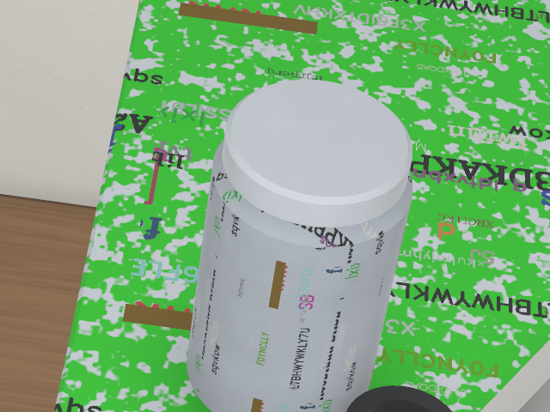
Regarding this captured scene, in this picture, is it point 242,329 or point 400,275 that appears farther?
point 400,275

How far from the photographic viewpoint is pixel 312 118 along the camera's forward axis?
2.501 feet

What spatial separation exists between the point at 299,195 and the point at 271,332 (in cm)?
6.7

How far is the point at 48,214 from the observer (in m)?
2.180

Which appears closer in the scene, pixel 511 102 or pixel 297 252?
pixel 297 252

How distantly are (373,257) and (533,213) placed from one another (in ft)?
0.653

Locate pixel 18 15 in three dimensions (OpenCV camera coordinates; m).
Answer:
(-0.252, -0.187, 2.026)

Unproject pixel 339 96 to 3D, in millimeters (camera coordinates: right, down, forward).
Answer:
(24, -41, 774)

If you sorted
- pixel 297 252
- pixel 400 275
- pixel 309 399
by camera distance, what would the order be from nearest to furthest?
pixel 297 252 < pixel 309 399 < pixel 400 275

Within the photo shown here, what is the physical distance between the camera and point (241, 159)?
29.18 inches

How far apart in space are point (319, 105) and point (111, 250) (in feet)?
0.518

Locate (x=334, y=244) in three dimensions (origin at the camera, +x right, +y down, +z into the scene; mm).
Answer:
(22, 14, 742)

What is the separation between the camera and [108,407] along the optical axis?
0.821 m

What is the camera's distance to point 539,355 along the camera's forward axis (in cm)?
76.5

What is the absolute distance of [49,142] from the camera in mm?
2135

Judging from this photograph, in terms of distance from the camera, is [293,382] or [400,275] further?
[400,275]

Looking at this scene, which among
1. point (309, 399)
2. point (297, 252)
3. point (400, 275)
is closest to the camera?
point (297, 252)

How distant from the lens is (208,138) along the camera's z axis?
3.112ft

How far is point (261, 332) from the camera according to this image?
0.775 meters

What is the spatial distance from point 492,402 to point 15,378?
4.286 feet

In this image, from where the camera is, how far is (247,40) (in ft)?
3.298

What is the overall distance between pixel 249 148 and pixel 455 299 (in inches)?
7.07

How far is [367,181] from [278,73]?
25.7 centimetres
